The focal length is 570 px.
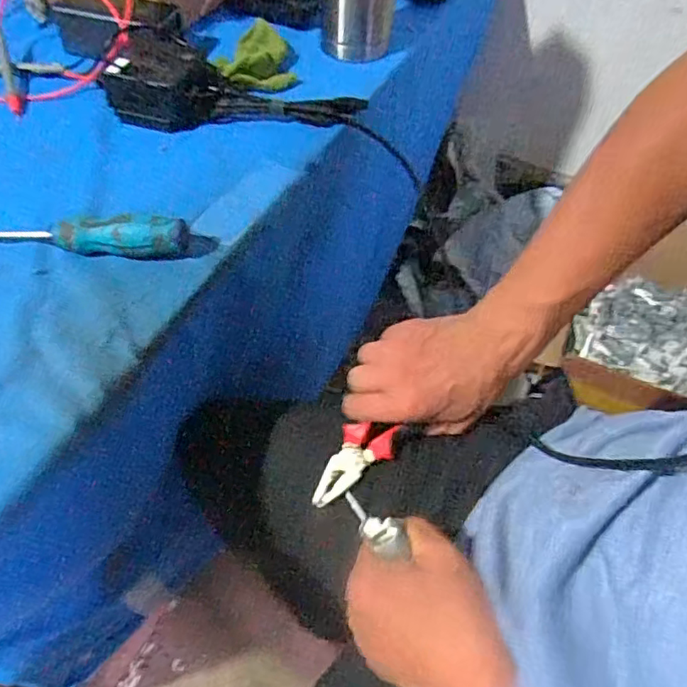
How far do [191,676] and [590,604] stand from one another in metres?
0.742

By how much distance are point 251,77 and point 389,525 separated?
0.469 m

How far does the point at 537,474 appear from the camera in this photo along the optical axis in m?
0.374

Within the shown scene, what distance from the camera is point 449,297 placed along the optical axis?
3.621 ft

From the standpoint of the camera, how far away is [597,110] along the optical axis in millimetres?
999

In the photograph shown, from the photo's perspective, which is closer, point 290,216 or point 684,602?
point 684,602

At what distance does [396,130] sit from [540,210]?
0.335 metres

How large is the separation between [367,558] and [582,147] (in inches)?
37.71

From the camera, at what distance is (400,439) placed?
47.3 centimetres

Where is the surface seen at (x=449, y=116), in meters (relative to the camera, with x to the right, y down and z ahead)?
(0.166, -0.355, 0.934)

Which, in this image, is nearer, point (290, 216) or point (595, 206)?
point (595, 206)

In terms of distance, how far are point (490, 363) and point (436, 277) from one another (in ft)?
2.297

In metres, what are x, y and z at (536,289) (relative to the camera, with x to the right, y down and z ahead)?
(0.132, -0.036, 0.400)

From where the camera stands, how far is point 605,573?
10.79 inches

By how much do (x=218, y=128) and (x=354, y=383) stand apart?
0.937ft

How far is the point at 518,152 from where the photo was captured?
1.043 metres

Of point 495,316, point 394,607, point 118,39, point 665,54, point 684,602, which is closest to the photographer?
point 684,602

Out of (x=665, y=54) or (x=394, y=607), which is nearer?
(x=394, y=607)

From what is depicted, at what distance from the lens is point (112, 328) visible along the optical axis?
0.400 meters

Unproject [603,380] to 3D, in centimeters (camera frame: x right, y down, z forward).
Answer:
(39.3, 5.8, 88.2)

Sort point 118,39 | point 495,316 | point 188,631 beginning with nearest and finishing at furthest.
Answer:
point 495,316, point 118,39, point 188,631

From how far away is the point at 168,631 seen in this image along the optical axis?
2.730ft

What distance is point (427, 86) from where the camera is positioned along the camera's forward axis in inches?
33.47
